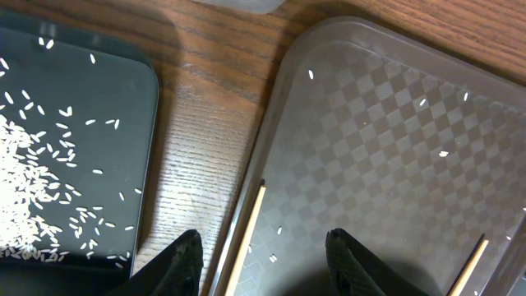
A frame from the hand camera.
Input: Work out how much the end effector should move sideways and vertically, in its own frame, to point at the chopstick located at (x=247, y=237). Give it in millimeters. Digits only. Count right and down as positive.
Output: -14, 93
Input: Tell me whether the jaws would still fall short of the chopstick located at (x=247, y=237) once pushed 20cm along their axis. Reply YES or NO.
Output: NO.
